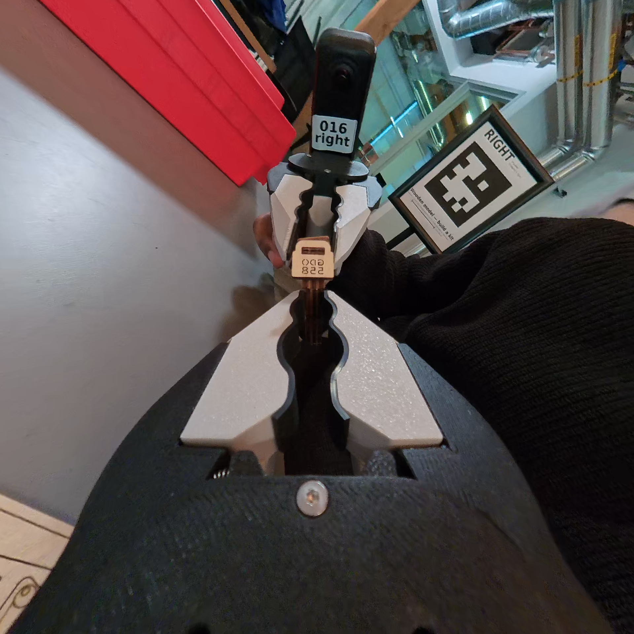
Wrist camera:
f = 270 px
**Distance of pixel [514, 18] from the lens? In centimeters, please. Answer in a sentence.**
Pixel [514, 18] sits about 235.6 centimetres away.

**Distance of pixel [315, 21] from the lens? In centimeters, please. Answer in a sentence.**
Pixel [315, 21] sits about 457.8 centimetres away.

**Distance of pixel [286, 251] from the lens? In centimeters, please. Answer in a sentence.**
Pixel [286, 251] sits about 15.5 centimetres away.

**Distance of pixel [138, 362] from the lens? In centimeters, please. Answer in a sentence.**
Pixel [138, 362] sits about 13.4 centimetres away.

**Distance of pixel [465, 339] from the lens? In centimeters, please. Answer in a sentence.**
Pixel [465, 339] sits about 25.3 centimetres away.

